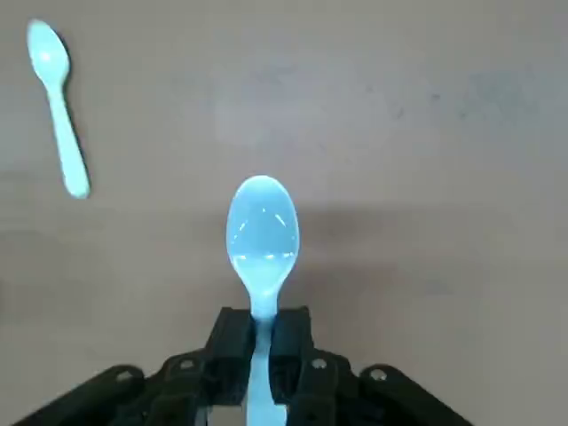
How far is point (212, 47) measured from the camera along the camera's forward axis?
12.42 inches

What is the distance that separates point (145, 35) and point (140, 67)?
29mm

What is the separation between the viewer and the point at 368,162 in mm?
330

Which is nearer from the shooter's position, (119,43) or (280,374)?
(280,374)

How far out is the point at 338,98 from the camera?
0.321 meters

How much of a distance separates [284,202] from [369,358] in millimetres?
282

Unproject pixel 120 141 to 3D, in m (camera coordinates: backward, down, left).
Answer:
(-0.330, -0.073, 0.161)

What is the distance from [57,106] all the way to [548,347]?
0.547 meters

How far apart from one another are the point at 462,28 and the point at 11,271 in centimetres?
50.2

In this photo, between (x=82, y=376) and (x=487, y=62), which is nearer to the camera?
(x=487, y=62)

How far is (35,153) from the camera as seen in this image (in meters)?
0.333

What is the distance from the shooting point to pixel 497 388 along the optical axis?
365 millimetres

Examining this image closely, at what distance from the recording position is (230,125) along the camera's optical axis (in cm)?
32.6

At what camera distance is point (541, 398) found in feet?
1.199

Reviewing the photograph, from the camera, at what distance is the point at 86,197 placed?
339mm

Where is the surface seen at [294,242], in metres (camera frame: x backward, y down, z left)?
(-0.144, 0.011, -0.003)

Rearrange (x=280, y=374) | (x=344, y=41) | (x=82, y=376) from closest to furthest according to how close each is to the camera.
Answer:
(x=280, y=374) < (x=344, y=41) < (x=82, y=376)

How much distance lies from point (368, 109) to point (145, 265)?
0.269m

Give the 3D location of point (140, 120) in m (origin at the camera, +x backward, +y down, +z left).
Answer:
(-0.327, -0.092, 0.140)

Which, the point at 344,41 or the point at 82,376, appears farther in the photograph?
the point at 82,376

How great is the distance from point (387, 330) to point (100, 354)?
30.6 centimetres

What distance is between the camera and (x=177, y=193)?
337 mm

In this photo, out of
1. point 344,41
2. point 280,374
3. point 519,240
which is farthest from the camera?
point 519,240
